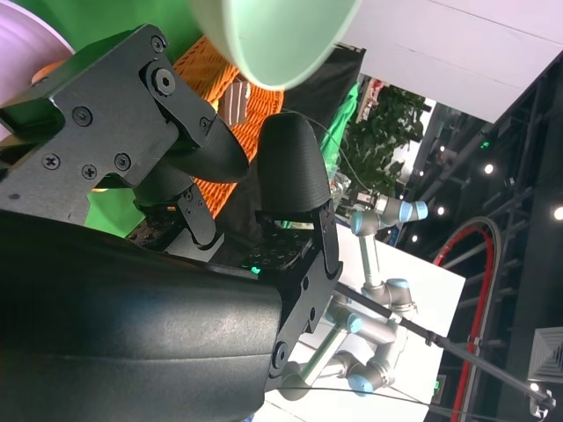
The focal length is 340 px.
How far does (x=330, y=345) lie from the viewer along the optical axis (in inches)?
58.09

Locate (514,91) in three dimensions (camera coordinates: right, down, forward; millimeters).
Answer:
(1527, -792, 2257)

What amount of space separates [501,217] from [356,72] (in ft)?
13.88

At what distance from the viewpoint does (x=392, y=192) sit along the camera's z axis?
431.6 centimetres

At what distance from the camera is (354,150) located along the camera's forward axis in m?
4.29

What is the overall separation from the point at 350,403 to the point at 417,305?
664 mm

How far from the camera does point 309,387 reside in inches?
56.64

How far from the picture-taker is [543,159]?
155.33 inches

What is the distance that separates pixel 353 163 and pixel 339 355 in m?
2.91

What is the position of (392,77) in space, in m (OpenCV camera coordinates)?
(0.823, -1.020, 2.615)

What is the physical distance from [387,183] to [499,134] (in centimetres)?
214.7

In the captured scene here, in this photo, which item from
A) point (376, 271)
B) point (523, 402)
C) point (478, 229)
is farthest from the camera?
point (478, 229)

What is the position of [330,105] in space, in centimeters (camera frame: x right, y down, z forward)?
(15.0, -35.2, 115.0)

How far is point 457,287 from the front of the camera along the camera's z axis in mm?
2029

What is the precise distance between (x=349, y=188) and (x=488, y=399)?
3652 millimetres

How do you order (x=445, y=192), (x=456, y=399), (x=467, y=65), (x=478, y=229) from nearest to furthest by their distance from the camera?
1. (x=467, y=65)
2. (x=456, y=399)
3. (x=478, y=229)
4. (x=445, y=192)

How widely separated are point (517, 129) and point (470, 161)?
0.88 m

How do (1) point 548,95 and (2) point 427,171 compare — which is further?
(2) point 427,171

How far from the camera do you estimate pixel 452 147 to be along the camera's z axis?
593.0 cm

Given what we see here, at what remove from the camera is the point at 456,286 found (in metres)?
2.03

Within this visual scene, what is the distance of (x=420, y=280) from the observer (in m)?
2.02

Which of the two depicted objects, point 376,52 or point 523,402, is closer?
point 376,52
